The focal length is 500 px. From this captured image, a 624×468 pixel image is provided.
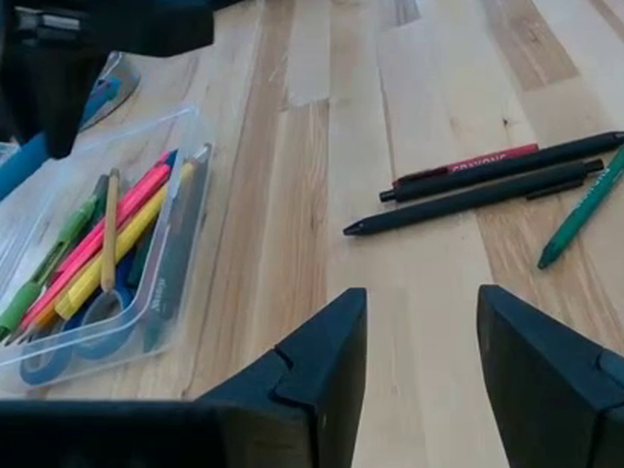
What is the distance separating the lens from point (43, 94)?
0.937 ft

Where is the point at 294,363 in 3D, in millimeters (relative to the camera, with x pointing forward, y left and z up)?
(71, 2, -18)

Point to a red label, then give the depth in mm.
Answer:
[496, 158], 275 mm

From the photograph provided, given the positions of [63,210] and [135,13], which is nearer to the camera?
[135,13]

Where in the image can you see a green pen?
(586, 207)

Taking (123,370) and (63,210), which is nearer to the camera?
(123,370)

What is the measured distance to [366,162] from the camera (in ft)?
1.077

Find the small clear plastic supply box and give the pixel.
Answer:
[87,276]

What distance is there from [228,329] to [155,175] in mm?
173

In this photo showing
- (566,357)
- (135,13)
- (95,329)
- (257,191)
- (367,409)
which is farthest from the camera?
(257,191)

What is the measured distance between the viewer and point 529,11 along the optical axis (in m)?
0.373

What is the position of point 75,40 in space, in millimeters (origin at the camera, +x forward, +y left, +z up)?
(260, 116, 96)

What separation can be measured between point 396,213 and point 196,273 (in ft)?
0.437

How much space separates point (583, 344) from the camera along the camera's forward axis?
7.1 centimetres

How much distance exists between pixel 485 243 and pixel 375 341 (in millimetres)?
75

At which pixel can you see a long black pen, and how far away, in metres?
(476, 199), 0.261 metres

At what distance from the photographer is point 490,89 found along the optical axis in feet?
1.074

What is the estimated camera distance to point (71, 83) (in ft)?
0.940

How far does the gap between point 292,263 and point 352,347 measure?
0.694ft

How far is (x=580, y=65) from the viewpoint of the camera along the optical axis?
306mm

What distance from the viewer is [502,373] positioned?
0.086m
